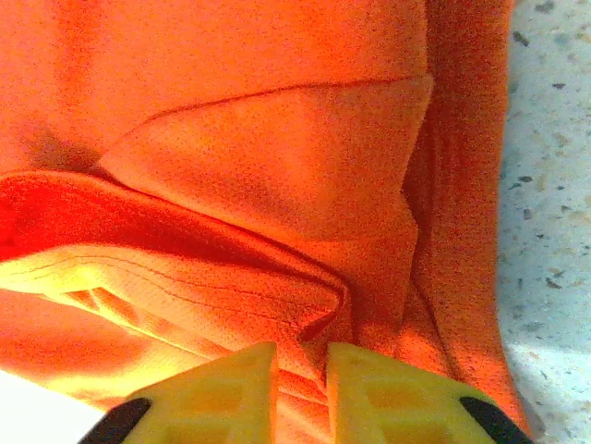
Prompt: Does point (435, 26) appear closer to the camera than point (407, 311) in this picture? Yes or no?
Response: Yes

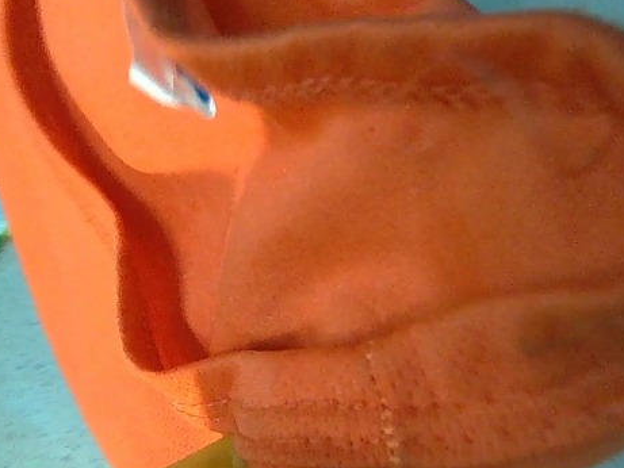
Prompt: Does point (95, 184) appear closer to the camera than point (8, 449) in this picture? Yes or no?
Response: Yes

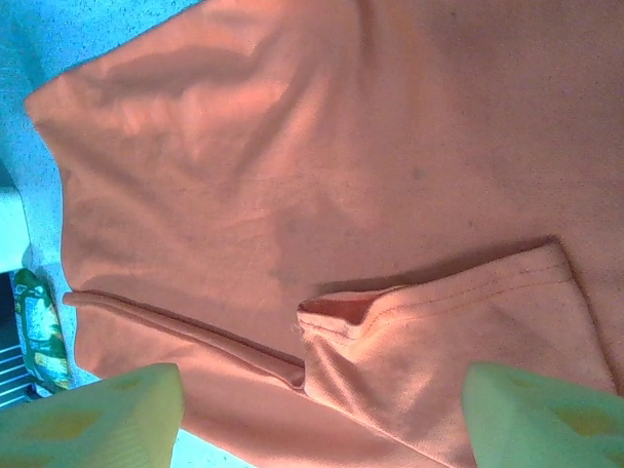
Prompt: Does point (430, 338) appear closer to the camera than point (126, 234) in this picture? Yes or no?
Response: Yes

